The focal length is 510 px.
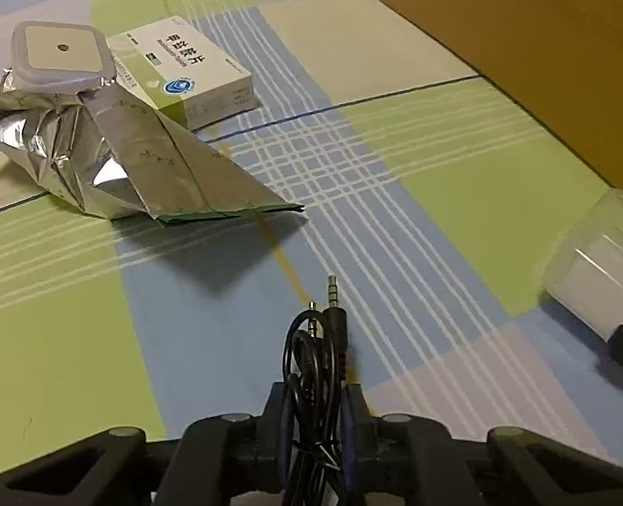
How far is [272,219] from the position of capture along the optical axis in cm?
24.1

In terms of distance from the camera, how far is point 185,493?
0.071m

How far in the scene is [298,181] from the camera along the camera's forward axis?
26.0 centimetres

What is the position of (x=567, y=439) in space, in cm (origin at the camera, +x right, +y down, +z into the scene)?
(9.5, 6.9, 16.6)

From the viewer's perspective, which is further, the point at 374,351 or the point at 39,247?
the point at 39,247

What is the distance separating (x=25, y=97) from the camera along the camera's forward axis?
21.7 centimetres

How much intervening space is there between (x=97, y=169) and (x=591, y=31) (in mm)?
258

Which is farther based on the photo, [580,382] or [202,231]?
[202,231]

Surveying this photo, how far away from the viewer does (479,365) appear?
0.189m

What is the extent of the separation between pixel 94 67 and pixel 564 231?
0.279 m

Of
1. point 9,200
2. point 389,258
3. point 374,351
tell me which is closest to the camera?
point 374,351

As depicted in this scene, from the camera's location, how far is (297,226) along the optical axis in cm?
23.8

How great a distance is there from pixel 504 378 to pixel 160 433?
0.428ft

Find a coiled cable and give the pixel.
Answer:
[320,375]

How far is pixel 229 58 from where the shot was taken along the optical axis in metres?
0.297

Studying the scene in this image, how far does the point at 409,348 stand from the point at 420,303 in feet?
0.074

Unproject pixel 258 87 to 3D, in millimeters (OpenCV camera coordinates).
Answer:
(-34, -106, 319)

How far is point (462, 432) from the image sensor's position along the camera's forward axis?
0.170m
